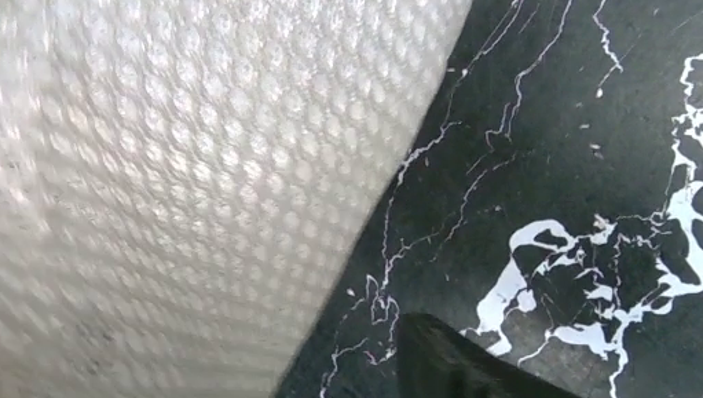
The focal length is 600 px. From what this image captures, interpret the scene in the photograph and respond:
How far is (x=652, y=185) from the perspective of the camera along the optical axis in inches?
8.20

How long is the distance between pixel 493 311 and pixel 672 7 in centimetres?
11.7

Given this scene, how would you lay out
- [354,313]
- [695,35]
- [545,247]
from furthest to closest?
[354,313] > [545,247] > [695,35]

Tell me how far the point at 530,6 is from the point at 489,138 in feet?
0.155

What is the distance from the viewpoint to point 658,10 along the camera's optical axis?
8.13 inches

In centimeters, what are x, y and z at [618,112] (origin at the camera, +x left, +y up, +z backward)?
(-8.8, 2.8, -21.2)

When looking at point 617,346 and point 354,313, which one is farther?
point 354,313

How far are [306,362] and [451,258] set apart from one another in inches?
3.46

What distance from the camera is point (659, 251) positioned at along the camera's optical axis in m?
0.207

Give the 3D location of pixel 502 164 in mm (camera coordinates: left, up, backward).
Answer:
(-55, 12, -230)

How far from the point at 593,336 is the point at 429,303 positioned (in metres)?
0.061

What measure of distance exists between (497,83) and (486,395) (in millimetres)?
162

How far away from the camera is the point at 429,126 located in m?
0.243

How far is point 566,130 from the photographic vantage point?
220mm

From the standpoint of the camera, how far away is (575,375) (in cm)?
22.0

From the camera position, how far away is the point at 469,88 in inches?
9.26

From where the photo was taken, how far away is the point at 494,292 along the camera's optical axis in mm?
233

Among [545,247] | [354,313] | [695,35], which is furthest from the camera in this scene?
[354,313]

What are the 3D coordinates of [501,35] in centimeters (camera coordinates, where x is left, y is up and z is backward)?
(-5.3, 5.9, -22.9)

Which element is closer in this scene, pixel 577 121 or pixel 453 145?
pixel 577 121

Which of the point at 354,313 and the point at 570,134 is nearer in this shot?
the point at 570,134

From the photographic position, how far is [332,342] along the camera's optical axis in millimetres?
268
